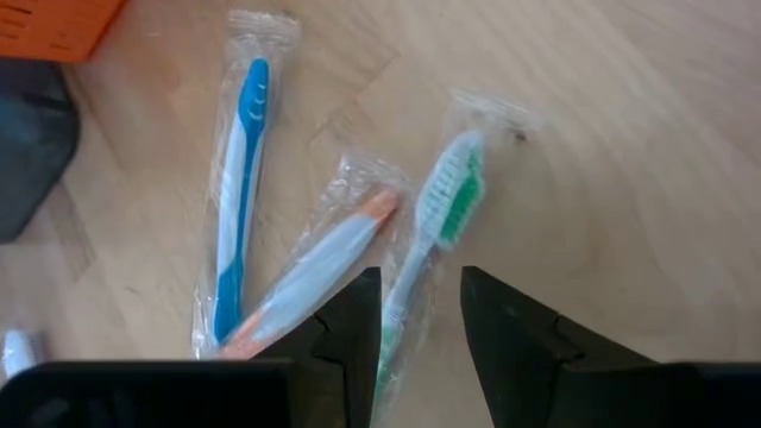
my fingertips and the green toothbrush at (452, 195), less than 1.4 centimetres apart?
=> No
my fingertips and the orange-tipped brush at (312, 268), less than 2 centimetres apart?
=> No
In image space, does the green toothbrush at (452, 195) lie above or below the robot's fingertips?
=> Above
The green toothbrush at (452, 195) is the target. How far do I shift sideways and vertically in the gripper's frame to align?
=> Right by 1.0 centimetres and up by 2.2 centimetres
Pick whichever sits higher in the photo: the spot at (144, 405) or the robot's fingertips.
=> The robot's fingertips
